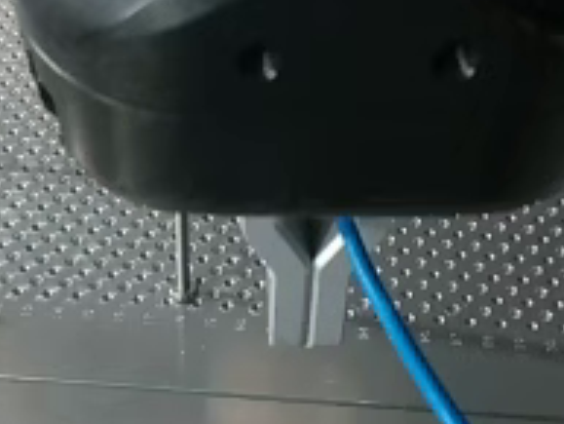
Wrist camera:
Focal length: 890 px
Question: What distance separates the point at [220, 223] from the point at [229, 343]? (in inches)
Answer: Somewhere around 4.3 in.

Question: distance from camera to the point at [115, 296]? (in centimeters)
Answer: Roughly 58.1 cm.

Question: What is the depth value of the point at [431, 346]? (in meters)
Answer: Around 0.571 m.

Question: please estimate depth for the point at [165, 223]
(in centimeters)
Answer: Estimated at 63.3 cm.

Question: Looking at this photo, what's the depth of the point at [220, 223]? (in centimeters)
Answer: Approximately 63.7 cm.

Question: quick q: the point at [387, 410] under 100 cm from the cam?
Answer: yes

